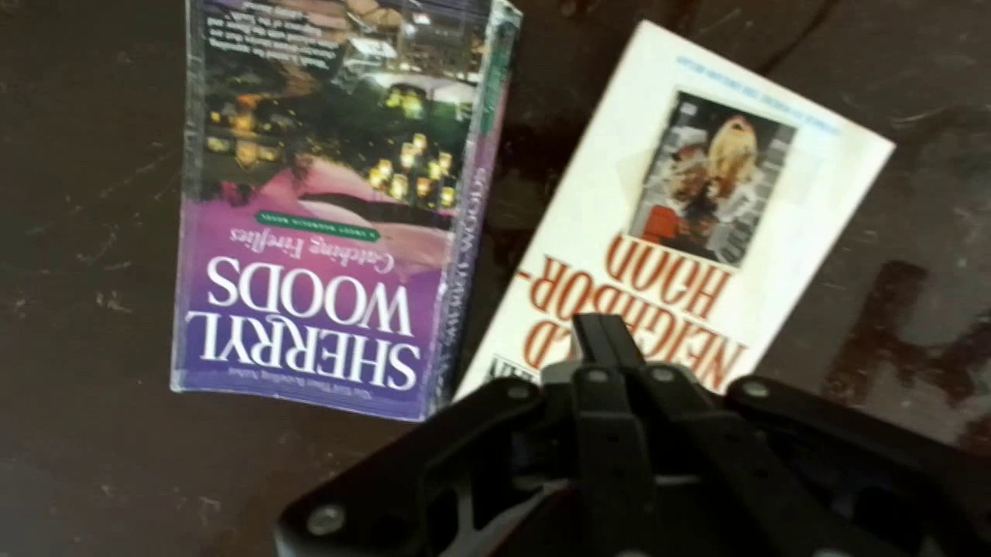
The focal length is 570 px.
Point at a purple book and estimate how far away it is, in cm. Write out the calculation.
Pixel: (342, 126)
Endpoints: (184, 197), (483, 211)
Size in pixels = √((483 − 184)² + (211 − 197)²) = 299 px
Actual size ≈ 11.6 cm
Distance from the camera = focal length × actual size ÷ size in pixels = 570 × 11.6 ÷ 299 = 22.1 cm
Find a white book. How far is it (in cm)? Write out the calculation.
Pixel: (721, 175)
Endpoints: (549, 207), (783, 323)
Size in pixels = √((783 − 549)² + (323 − 207)²) = 261 px
Actual size ≈ 10.7 cm
Distance from the camera = focal length × actual size ÷ size in pixels = 570 × 10.7 ÷ 261 = 23.4 cm
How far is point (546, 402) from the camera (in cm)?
12.6
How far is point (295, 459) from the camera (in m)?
0.29
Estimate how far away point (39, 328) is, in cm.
28.4
